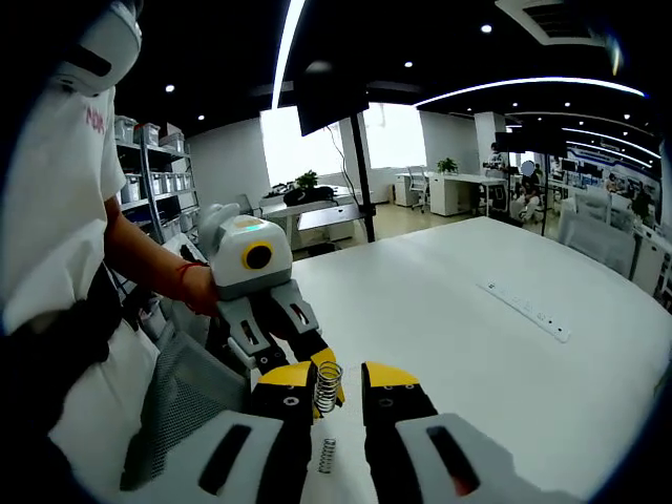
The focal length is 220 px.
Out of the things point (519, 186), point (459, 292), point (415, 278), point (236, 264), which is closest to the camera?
point (236, 264)

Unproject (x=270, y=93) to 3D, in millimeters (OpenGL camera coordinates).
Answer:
(-1330, 3206, -3223)

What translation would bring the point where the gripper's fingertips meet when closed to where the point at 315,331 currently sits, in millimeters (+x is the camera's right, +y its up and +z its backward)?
(-25, 0, -62)

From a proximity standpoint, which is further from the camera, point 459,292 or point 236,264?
point 459,292

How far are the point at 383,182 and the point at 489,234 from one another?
4.444 m

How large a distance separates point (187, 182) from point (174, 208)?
1.323ft

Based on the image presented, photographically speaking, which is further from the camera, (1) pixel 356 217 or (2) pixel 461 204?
(2) pixel 461 204

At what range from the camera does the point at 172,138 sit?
1.955m

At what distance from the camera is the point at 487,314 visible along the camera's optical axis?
0.395 meters

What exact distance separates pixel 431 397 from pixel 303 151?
4619 millimetres

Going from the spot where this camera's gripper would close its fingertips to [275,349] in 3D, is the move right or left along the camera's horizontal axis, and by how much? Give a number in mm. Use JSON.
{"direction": "left", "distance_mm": 56}

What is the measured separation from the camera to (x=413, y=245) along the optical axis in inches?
31.50

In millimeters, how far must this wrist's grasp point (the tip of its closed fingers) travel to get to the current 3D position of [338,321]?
350

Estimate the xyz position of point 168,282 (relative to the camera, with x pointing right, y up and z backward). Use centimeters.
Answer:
(-22.8, -3.0, -23.1)

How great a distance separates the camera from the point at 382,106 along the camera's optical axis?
423.9cm

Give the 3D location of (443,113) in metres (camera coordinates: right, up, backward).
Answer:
(2.788, 3.942, -4.514)

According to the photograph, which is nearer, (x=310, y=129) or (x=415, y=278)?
(x=415, y=278)

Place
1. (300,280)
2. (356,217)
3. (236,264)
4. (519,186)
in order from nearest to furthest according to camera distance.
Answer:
(236,264)
(300,280)
(356,217)
(519,186)

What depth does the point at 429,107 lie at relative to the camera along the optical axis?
435.7 cm

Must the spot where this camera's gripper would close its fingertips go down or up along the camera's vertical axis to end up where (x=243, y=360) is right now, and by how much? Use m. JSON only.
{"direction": "down", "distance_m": 0.019}

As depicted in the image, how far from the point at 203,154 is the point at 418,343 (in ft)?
16.357

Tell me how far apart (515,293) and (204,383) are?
2.226ft

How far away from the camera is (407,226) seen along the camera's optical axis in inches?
134.55

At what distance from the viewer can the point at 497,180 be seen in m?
2.849

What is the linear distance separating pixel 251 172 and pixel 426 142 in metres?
4.217

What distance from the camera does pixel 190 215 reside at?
249.1 centimetres

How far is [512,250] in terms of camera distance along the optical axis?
63.1 cm
